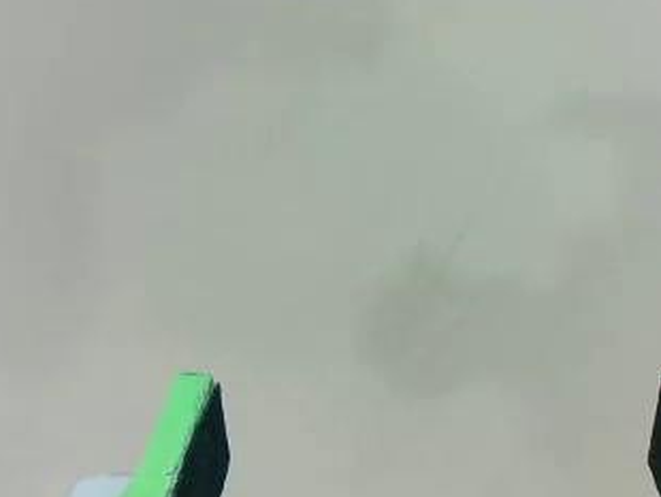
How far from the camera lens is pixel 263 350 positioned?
0.300 m

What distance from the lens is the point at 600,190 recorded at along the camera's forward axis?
1.014ft

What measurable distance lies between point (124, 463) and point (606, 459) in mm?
198

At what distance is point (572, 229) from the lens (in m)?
0.308

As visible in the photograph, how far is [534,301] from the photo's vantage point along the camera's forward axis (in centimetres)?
30.6

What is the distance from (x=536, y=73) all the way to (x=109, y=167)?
17.8cm

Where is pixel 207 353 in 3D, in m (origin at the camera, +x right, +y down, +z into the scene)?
(-0.048, 0.041, 0.299)

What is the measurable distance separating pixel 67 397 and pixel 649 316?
0.793ft

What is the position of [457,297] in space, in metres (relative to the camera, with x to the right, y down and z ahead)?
(0.050, 0.020, 0.305)

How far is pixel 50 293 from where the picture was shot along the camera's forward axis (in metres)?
0.296

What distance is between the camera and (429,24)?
307mm

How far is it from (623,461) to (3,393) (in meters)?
0.258

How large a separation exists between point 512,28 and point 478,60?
0.021m

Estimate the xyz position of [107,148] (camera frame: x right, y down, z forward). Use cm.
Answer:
(-8.9, -3.8, 29.8)

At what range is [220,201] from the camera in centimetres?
30.0

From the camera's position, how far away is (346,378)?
0.989 ft

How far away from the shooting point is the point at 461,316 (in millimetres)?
304

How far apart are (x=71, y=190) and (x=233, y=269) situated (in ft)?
0.237
